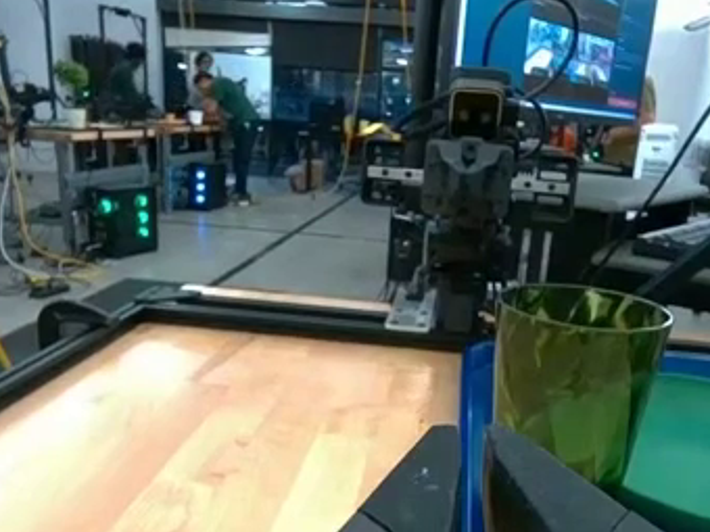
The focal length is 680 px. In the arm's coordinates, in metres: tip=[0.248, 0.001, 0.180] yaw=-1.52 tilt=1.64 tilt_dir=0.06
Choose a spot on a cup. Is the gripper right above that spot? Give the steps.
Cup: pixel (581, 334)
Going straight down, the gripper lands: below the image
Error right in the image ≈ 0.074 m
Error up in the image ≈ 0.206 m
Image right, in the arm's axes = (cos(yaw), sin(yaw)) = (cos(-1.52), sin(-1.52)) = (0.051, -0.999)
Image up, in the arm's axes = (-sin(yaw), cos(yaw)) = (0.999, 0.051)
Move = error right × image right + error up × image up = 0.074 × (0.051, -0.999) + 0.206 × (0.999, 0.051) = (0.210, -0.063) m
New position = tip + move = (0.248, 0.001) + (0.210, -0.063) = (0.458, -0.062) m
Length of the move = √(0.210² + (-0.063)²) = 0.219 m
Lined up (within 0.02 m)? 0.219 ≥ 0.02, so no
